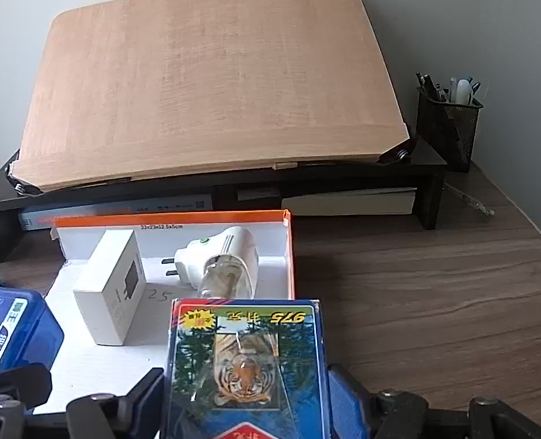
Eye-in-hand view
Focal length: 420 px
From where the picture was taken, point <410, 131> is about 39 cm away.
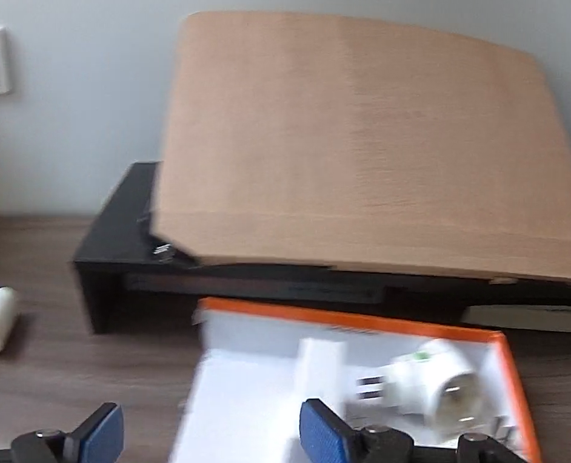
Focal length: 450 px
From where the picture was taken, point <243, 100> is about 38 cm away.
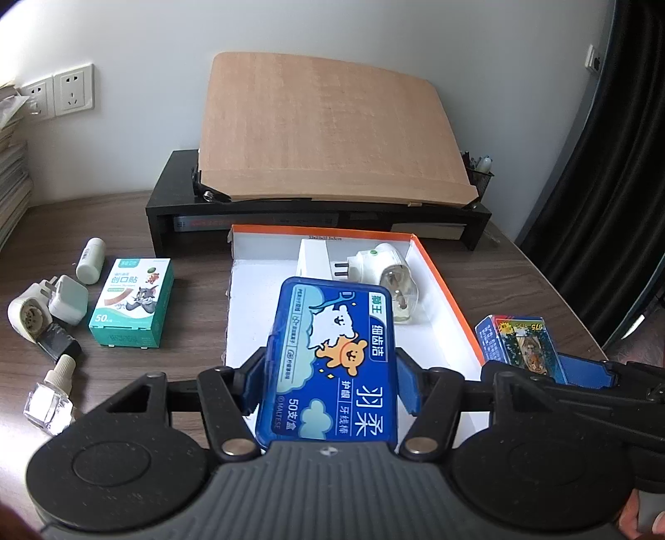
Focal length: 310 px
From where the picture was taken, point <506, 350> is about 16 cm away.
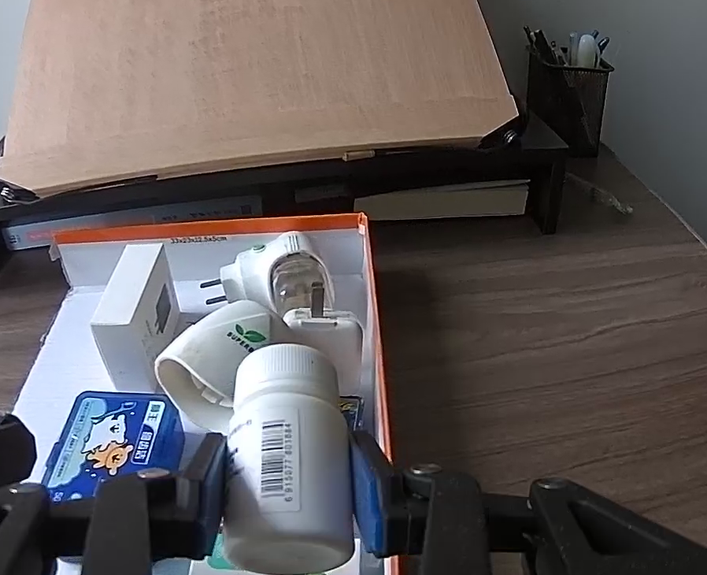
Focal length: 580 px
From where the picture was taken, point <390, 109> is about 40 cm away.
